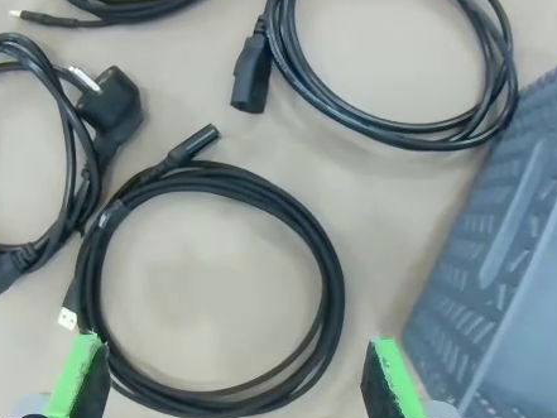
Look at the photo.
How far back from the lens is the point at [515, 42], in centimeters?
27.3 centimeters
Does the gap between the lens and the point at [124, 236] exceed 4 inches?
yes
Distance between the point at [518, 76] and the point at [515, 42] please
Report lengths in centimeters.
2.5 centimeters
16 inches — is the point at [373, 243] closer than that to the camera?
yes
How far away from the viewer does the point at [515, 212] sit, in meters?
0.192 meters
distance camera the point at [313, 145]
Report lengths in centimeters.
27.8 centimeters
